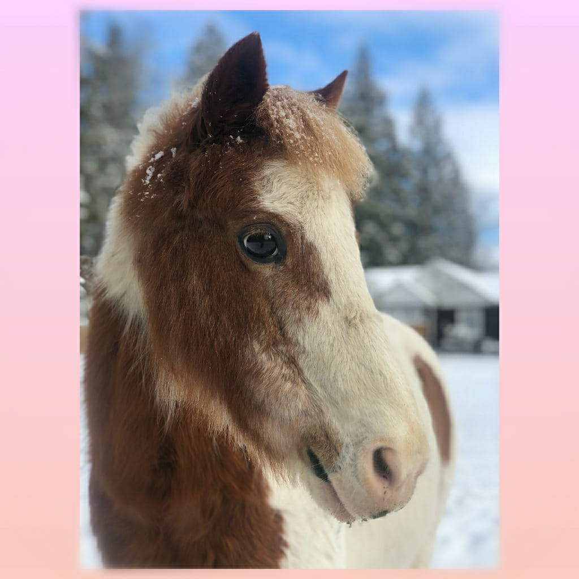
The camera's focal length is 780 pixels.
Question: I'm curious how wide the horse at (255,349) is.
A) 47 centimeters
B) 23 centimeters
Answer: A

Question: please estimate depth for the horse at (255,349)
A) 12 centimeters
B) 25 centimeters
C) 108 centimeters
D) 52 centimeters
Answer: C

